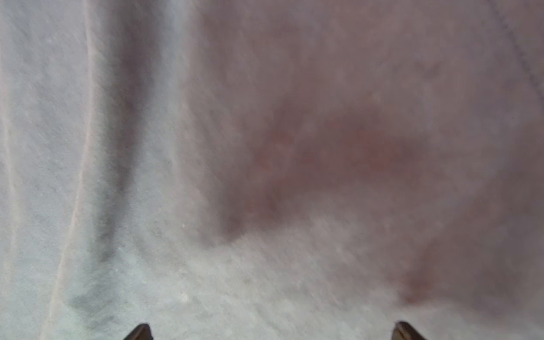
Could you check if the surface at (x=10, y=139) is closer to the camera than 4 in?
No.
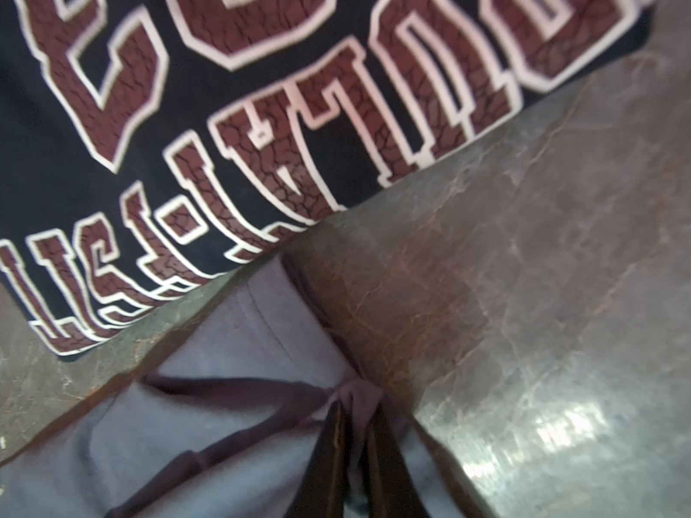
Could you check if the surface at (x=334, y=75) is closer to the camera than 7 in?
Yes.
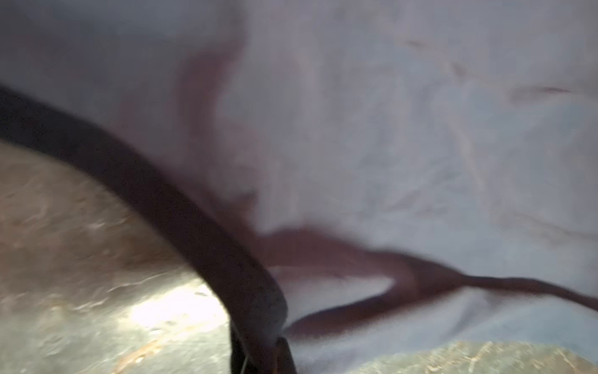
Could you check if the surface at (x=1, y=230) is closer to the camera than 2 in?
No.
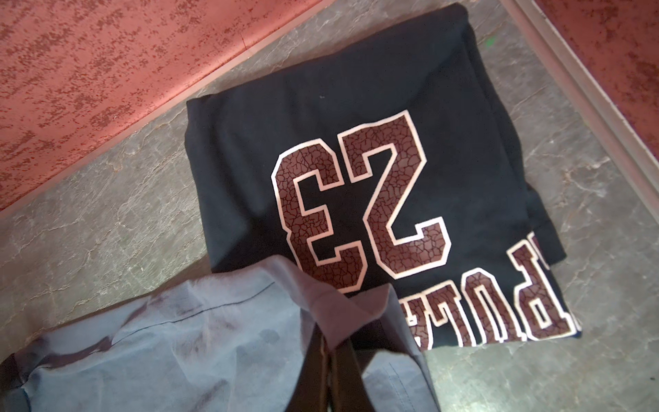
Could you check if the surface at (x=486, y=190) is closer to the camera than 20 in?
Yes.
